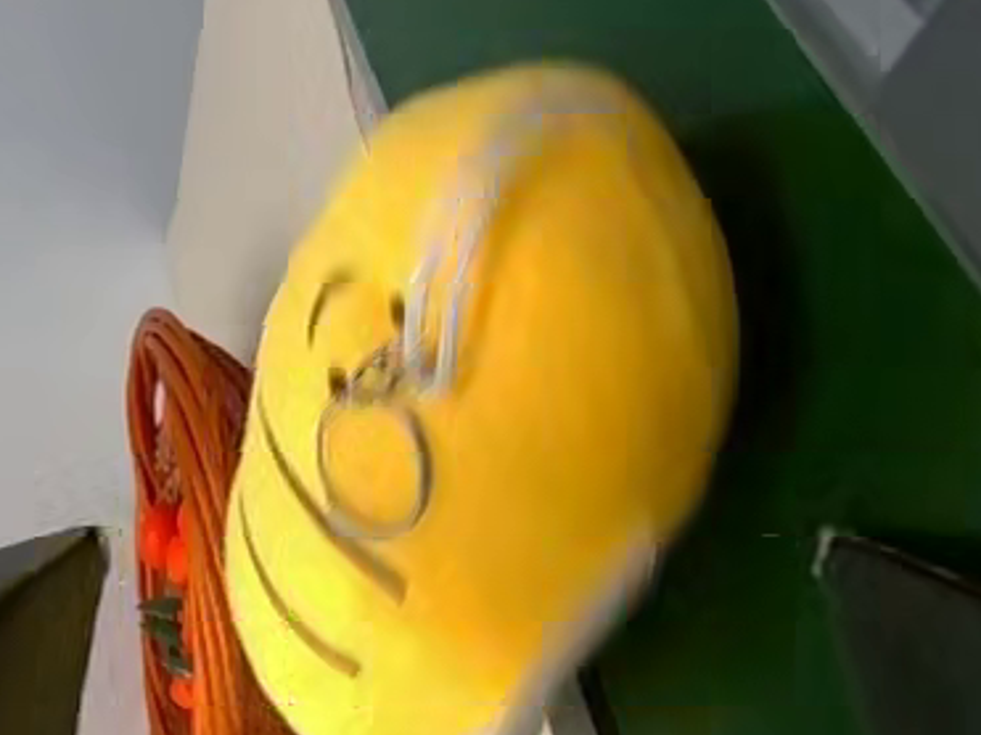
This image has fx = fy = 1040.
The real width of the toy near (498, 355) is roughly 57 mm.
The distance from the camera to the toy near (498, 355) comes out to 106 mm.
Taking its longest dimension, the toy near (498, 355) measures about 87 mm.
